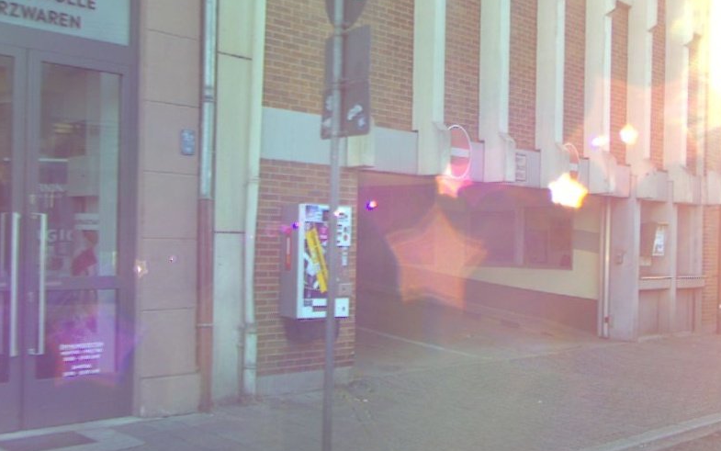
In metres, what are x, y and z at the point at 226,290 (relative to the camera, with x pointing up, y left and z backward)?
(-0.55, 1.17, -7.89)

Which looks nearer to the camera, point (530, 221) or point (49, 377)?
point (49, 377)

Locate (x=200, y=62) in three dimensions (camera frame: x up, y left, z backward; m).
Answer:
(1.33, 1.35, -7.62)

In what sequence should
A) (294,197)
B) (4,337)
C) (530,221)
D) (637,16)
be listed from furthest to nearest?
1. (530,221)
2. (637,16)
3. (294,197)
4. (4,337)

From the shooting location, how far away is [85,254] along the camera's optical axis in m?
7.80

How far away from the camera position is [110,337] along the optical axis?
7.58m

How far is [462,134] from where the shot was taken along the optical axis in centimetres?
1089

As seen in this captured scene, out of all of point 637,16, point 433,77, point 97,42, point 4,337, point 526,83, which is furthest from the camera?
point 637,16

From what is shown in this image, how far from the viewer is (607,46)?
13.2 meters

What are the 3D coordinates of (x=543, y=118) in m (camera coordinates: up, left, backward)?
(1.32, -2.28, -12.29)

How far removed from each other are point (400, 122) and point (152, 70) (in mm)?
3590

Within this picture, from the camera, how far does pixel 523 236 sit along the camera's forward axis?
15.6 metres

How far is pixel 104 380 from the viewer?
6915 mm

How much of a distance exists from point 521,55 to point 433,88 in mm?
2295

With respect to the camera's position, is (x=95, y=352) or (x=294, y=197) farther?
(x=294, y=197)

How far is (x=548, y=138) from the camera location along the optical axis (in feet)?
40.2

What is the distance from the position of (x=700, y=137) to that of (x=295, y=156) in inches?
390

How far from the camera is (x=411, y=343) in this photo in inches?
460

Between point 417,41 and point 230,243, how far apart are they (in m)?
3.57

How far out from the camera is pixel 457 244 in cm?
1647

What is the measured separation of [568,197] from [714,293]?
124 inches

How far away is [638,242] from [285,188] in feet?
24.5

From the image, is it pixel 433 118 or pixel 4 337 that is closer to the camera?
pixel 4 337
